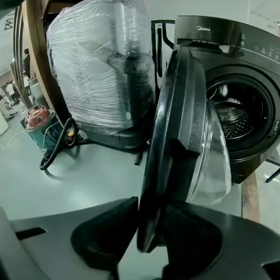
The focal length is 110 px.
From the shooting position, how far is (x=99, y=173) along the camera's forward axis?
0.808 metres

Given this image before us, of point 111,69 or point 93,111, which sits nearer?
point 111,69

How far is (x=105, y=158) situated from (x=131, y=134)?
32.1cm

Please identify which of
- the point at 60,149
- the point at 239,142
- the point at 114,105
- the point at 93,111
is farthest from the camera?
the point at 60,149

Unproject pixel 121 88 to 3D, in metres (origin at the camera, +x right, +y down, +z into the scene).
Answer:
(-0.109, -0.295, 0.605)

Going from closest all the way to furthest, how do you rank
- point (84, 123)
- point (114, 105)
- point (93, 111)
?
point (114, 105) → point (93, 111) → point (84, 123)

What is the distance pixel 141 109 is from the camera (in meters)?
0.787

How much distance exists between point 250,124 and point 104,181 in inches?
44.52

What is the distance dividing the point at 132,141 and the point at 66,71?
27.11 inches

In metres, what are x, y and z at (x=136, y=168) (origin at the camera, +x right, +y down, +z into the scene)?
(-0.026, 0.216, 0.809)

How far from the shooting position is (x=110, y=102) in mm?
657

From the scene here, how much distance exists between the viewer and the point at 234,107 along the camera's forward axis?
66.7 cm

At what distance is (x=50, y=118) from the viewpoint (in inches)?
33.58

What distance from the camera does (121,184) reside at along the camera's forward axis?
0.729 meters

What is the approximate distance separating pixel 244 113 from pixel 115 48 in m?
1.004

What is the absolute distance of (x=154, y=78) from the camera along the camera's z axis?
909mm

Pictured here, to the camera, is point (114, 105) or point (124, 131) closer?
point (114, 105)

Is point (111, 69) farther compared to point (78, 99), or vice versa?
point (78, 99)

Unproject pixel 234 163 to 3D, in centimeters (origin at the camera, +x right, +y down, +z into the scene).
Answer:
(54.2, 13.0, 48.7)

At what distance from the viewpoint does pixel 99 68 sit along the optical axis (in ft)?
1.748

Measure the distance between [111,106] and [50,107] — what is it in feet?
3.096

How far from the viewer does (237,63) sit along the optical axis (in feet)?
0.812

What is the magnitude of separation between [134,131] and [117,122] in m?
0.141
